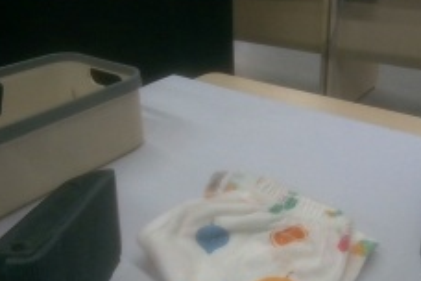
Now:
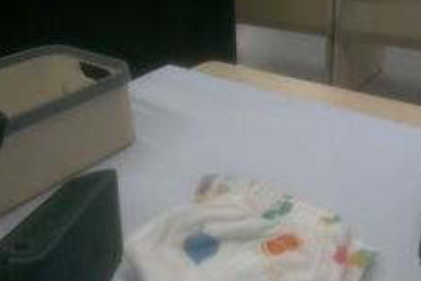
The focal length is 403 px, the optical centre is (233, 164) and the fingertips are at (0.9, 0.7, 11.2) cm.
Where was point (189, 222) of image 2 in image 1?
[201, 215]
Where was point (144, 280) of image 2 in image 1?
[160, 266]
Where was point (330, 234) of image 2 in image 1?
[333, 226]
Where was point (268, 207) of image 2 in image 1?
[275, 202]
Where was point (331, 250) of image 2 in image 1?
[335, 240]
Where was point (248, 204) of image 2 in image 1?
[256, 199]
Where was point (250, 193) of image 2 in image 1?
[257, 189]
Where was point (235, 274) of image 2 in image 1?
[245, 262]
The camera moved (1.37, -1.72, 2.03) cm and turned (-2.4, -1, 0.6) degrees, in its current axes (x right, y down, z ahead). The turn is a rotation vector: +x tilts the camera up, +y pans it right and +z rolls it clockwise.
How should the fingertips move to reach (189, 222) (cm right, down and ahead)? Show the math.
Match in image 1: (201, 215)
Lens distortion: small
Without the rotation = (201, 215) rotated by (2.4, 1, -0.6) degrees = (209, 198)
Shift in y = 198 − 222 = -24 px
Pixels from centre = 198 − 164 = 34 px
Depth = (focal length × move down − pixels from centre × move ahead) ÷ shift = (403 × (-1.72) − 34 × 2.03) ÷ (-24) = (-693.16 − 69.02) ÷ (-24) = -762.18 ÷ (-24) = 31.8 cm
Right of the camera = (x − centre x) × depth ÷ focal length = (189 − 233) × 31.8 ÷ 403 = -3.5 cm
Down from the camera = (y − centre y) × depth ÷ focal length = (222 − 164) × 31.8 ÷ 403 = 4.6 cm
Offset = (right, down, depth) − fingertips = (-3.5, 4.6, 31.8) − (0.9, 0.7, 11.2) = (-4.4, 3.9, 20.6) cm
Is that point where the fingertips would close? no
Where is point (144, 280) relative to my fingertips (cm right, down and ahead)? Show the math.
Match in image 1: (160, 266)
Lens distortion: small
Without the rotation = (160, 266) rotated by (2.4, 1, -0.6) degrees = (169, 249)
Shift in y = 249 − 280 = -31 px
Pixels from centre = 249 − 164 = 85 px
Depth = (focal length × move down − pixels from centre × move ahead) ÷ shift = (403 × (-1.72) − 85 × 2.03) ÷ (-31) = (-693.16 − 172.55) ÷ (-31) = -865.71 ÷ (-31) = 27.9 cm
Right of the camera = (x − centre x) × depth ÷ focal length = (144 − 233) × 27.9 ÷ 403 = -6.2 cm
Down from the camera = (y − centre y) × depth ÷ focal length = (280 − 164) × 27.9 ÷ 403 = 8.0 cm
Offset = (right, down, depth) − fingertips = (-6.2, 8.0, 27.9) − (0.9, 0.7, 11.2) = (-7.1, 7.3, 16.7) cm
Is that point where the fingertips would close? no
